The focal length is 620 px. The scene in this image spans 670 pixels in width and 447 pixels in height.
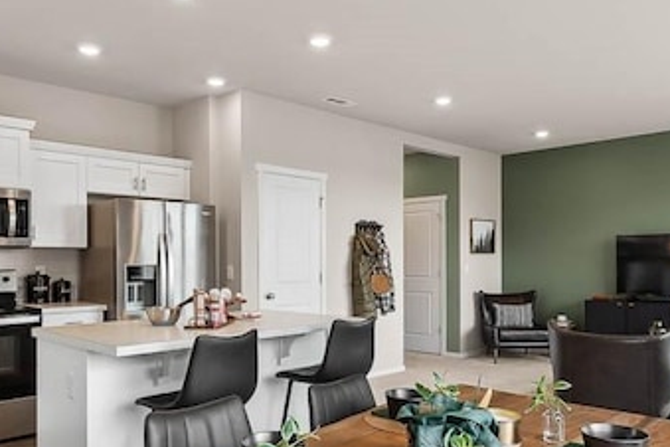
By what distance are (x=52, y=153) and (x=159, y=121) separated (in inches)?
51.5

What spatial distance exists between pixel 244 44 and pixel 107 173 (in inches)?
67.6

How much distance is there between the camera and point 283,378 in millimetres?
3477

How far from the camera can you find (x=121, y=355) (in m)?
2.54

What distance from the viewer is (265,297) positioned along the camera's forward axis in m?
5.51

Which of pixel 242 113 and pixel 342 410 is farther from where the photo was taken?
pixel 242 113

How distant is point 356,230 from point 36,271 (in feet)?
10.0

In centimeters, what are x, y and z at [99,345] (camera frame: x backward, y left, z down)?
(-254, 99, 51)

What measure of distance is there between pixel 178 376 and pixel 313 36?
239 cm

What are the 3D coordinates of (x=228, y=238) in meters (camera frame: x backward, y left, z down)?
(-5.42, 0.95, 0.14)

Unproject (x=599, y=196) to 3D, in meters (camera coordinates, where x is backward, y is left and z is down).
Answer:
(-8.04, -3.35, -0.32)

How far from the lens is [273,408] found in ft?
11.7

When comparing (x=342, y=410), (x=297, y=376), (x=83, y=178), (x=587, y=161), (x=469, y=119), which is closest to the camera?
(x=342, y=410)

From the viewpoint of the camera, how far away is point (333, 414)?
2.25 meters

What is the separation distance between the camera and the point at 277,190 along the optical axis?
562 cm

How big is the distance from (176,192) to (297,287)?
4.64ft

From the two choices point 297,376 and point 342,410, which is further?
point 297,376

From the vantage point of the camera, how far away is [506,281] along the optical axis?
349 inches

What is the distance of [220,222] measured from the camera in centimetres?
550

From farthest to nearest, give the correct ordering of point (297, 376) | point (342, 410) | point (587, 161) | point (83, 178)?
1. point (587, 161)
2. point (83, 178)
3. point (297, 376)
4. point (342, 410)

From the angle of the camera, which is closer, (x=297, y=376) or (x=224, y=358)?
(x=224, y=358)

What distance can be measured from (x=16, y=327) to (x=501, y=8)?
3.83m

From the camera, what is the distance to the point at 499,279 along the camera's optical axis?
29.0 feet
